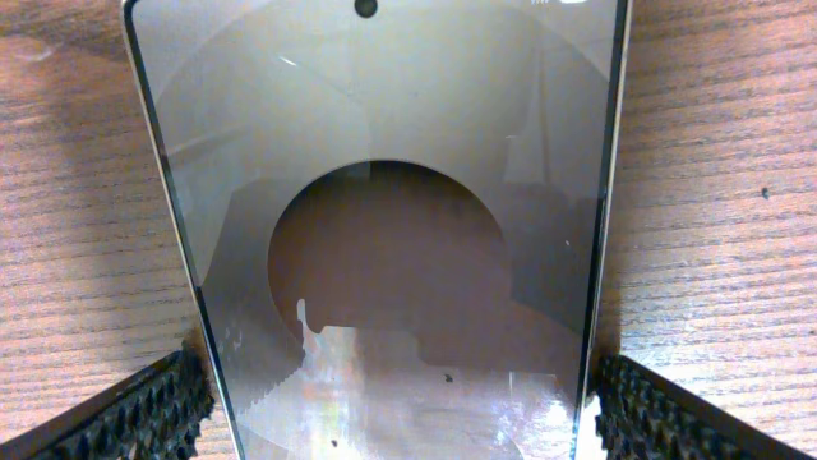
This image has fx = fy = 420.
the phone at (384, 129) horizontal offset from tool tip (millimeters)	3 left
the phone depth value (millimeters)	68
